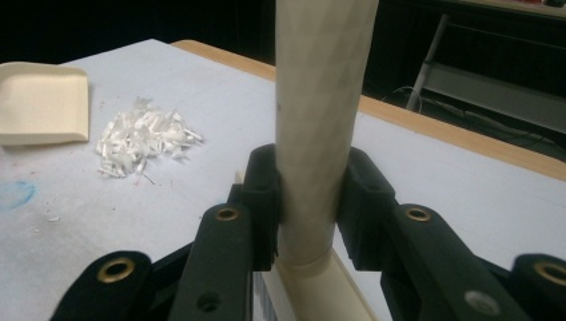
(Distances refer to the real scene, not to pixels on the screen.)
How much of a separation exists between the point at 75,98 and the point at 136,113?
0.12 meters

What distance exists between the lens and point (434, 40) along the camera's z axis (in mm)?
1398

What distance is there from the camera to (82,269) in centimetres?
23.0

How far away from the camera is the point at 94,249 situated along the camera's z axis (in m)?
0.24

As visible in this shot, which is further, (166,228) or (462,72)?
(462,72)

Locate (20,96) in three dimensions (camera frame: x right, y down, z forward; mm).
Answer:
(-372, -92, 410)

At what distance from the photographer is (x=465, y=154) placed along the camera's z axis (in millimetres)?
381

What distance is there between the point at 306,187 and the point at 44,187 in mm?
325

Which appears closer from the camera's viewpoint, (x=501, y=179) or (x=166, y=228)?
(x=166, y=228)

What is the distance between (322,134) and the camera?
7.6 centimetres

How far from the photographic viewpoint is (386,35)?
5.342 ft

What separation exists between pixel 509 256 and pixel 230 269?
311mm

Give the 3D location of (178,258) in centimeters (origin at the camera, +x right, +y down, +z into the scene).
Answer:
(-2.5, 2.4, 7.1)

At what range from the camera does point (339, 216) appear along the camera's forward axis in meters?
0.10

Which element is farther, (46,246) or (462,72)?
(462,72)

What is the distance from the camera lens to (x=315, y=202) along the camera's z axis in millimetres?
90

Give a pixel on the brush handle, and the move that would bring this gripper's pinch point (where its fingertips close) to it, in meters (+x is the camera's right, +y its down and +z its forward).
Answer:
(321,114), offset (0.001, -0.020, -0.039)

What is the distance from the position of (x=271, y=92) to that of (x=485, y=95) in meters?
1.43
